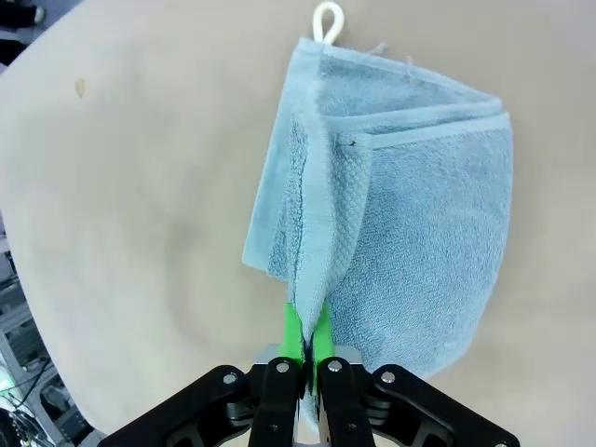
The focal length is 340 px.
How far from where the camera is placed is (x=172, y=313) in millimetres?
305

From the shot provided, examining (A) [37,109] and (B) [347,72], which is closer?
(B) [347,72]

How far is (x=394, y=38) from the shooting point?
193mm

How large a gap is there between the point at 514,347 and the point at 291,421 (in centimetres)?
23.9

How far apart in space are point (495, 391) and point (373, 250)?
191 mm

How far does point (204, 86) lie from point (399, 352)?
0.24m

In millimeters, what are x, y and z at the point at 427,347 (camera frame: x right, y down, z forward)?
(86, 79, 204)

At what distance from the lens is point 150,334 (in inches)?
12.79

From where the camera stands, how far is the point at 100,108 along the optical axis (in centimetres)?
26.5

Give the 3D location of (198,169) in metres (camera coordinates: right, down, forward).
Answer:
(-0.079, -0.047, 0.255)

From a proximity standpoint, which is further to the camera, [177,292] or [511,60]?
[177,292]

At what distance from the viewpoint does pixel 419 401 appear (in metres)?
0.08

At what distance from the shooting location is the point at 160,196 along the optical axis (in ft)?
0.89

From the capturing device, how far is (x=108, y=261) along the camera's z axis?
312mm

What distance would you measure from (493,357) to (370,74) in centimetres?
23.9

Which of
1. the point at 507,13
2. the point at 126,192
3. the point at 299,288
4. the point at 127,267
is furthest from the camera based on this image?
the point at 127,267

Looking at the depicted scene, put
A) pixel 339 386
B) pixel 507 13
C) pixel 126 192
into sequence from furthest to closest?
pixel 126 192 → pixel 507 13 → pixel 339 386

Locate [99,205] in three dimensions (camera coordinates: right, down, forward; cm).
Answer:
(-20.0, -2.4, 29.5)

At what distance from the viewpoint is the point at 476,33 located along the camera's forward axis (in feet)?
0.58

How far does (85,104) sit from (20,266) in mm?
295

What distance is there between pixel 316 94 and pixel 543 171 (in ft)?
0.55

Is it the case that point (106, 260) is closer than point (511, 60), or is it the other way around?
point (511, 60)

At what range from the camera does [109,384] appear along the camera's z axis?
0.38 metres
